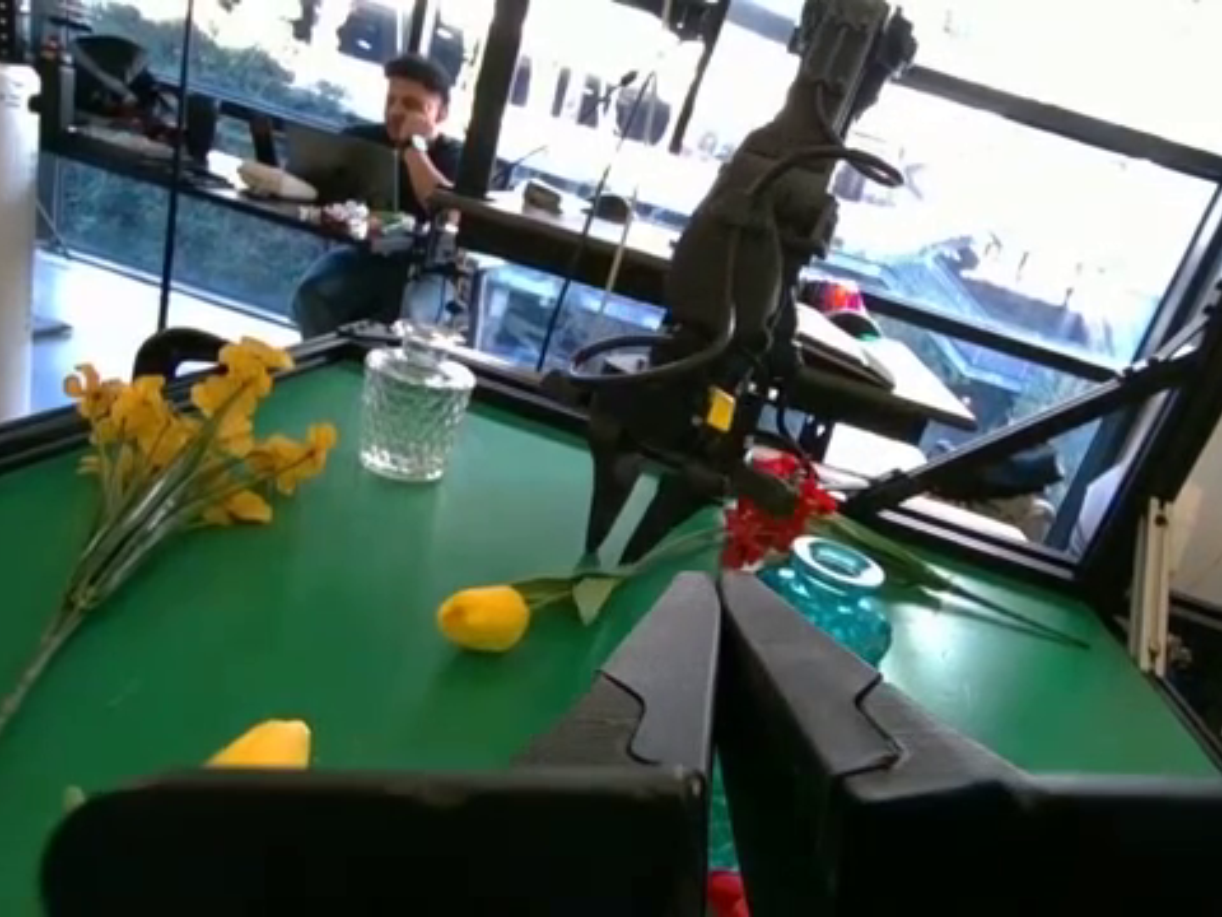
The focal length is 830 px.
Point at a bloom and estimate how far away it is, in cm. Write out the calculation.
Pixel: (482, 612)
Opposite edges: (439, 618), (528, 618)
Apparent size = 528 − 439 = 89 px
Physical size ≈ 4.2 cm
Distance = focal length × physical size ÷ apparent size = 830 × 4.2 ÷ 89 = 39.2 cm
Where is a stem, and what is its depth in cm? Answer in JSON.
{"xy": [62, 632], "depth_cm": 32.6}
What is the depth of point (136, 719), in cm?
30.4
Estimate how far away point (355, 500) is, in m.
0.515
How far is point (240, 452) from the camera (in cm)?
46.4
